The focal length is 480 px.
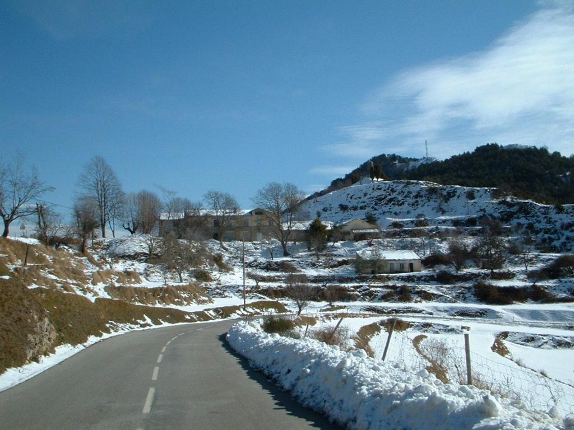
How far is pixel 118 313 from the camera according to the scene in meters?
31.2

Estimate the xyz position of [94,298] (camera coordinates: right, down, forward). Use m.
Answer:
(-12.87, 5.56, 32.00)

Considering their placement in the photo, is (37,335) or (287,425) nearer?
(287,425)

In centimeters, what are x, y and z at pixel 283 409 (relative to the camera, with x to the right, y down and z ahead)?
(-5, 327, 804)

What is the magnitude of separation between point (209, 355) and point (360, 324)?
2141cm

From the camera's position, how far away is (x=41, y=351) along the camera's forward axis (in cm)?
1473

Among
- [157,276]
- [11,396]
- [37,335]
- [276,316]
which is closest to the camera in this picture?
[11,396]

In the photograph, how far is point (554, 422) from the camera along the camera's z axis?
5352 millimetres

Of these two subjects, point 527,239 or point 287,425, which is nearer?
point 287,425

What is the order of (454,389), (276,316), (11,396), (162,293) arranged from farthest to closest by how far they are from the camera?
(162,293) → (276,316) → (11,396) → (454,389)

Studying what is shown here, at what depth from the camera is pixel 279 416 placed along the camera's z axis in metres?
7.57

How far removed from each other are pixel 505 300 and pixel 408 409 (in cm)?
5411

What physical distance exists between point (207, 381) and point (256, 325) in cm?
1405

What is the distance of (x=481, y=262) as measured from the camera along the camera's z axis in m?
68.4

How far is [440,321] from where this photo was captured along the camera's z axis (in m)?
44.0

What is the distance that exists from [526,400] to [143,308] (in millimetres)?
31468

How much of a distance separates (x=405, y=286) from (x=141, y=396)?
54210mm

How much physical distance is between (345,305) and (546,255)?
33812mm

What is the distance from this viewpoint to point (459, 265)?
66.8m

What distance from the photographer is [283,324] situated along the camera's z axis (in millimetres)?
21734

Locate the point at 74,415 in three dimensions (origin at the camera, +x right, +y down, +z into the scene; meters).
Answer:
(-3.37, 3.19, 7.60)

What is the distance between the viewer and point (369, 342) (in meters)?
27.8

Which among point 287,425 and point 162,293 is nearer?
point 287,425
